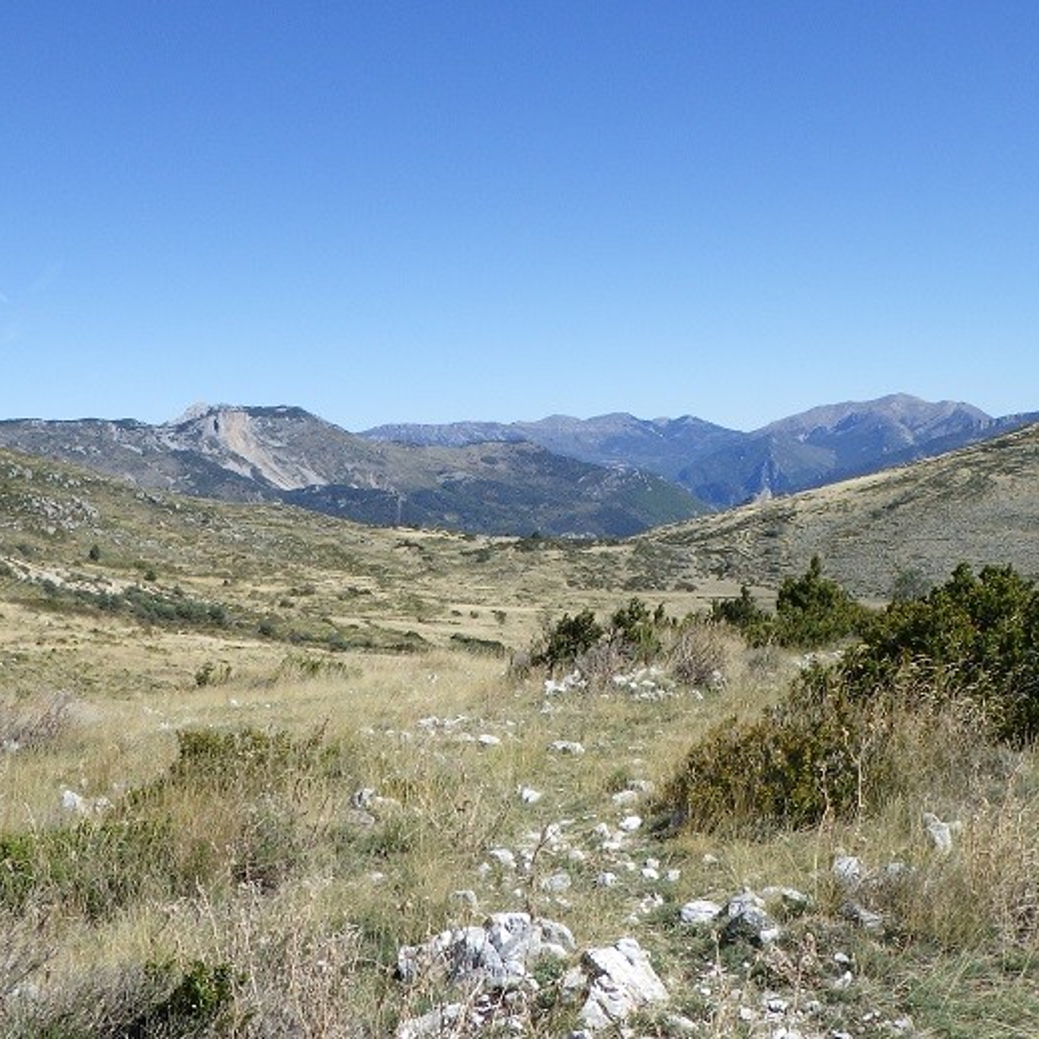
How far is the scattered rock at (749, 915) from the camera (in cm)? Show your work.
Edges: (720, 927), (779, 927)
True size ≈ 25.4 cm
Apparent size = 779 - 720 = 59 px
Focal length ≈ 920 px
Depth = focal length × true size / apparent size = 920 × 25.4 / 59 = 396.1 cm
